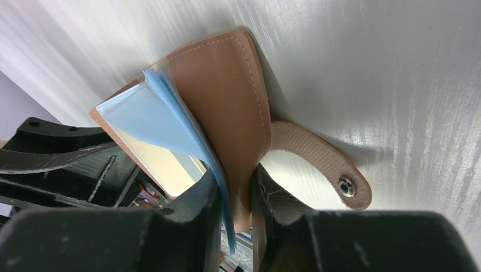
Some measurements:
**Could you work out how far sideways the hand has to go to line up with the leather at (214,65) (inches)?**
left 0.3in

**how much further forward from fingertips to the leather at (214,65)
I need it in inches.**
0.3in

